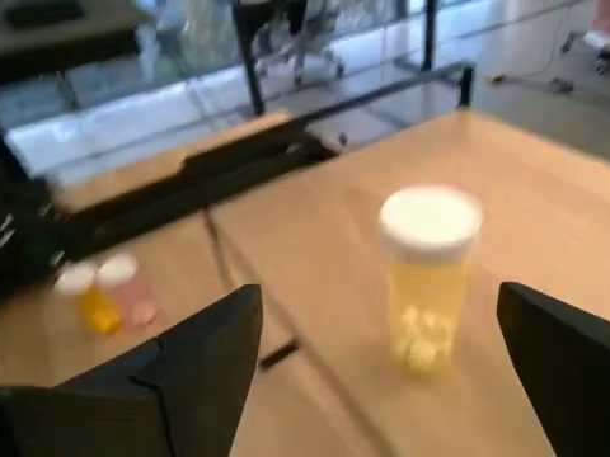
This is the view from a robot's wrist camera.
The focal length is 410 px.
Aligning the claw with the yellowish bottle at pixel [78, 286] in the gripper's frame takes 21.7 centimetres left and 9.6 centimetres down.
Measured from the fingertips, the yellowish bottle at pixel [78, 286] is 29.9 centimetres away.
